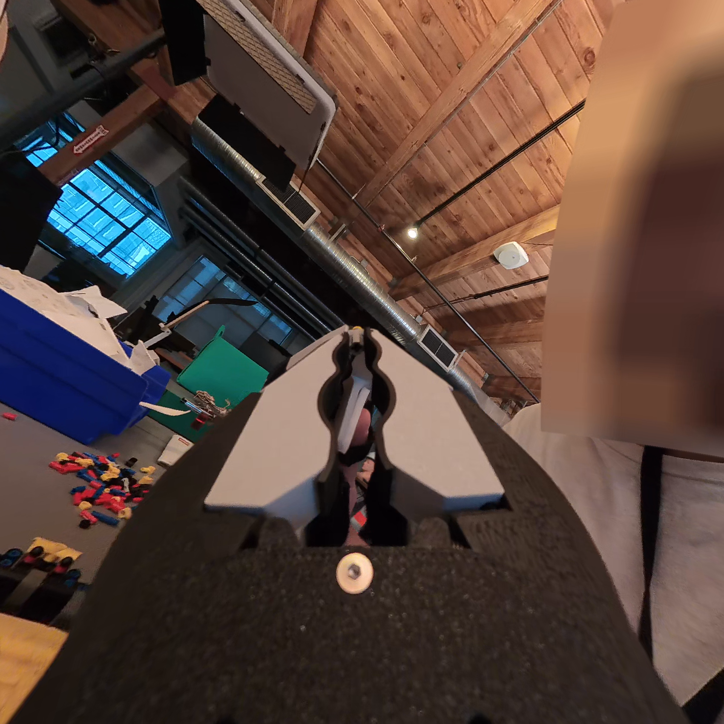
Operator: When you look at this picture and think about how far things are from the camera, which would you say is nearer, the spot at pixel (39, 278) or the spot at pixel (156, 551)?
Robot: the spot at pixel (156, 551)
Operator: What distance separates the spot at pixel (76, 57) from the camera? Roughly is fine.
Robot: approximately 3.8 m
Operator: depth of the spot at pixel (470, 334)
Roughly is fine.
Robot: approximately 4.5 m
Operator: Compute the depth of the spot at pixel (367, 223) in camera coordinates. Roughly is fine.
Robot: approximately 4.0 m
Operator: Taking depth into account, what's the distance between the spot at pixel (367, 223) and the spot at pixel (39, 278)? Roughly is fine.
Robot: approximately 4.5 m
